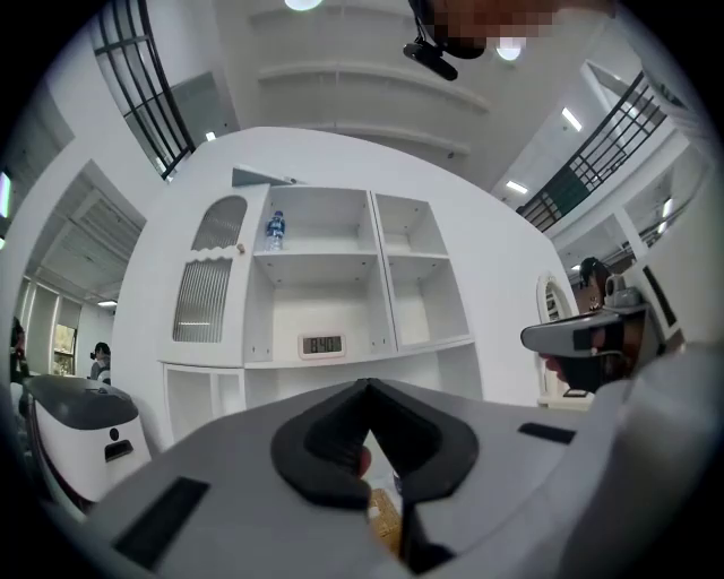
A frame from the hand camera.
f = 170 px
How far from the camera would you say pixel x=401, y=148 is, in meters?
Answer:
3.619 meters.
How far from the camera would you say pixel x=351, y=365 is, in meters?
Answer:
0.654 meters.
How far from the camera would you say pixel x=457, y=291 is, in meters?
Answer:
0.560 meters.
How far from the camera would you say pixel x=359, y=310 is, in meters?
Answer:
0.699 meters.
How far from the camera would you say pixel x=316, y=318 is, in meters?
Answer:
0.658 meters.
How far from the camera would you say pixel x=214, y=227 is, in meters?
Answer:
0.445 meters.
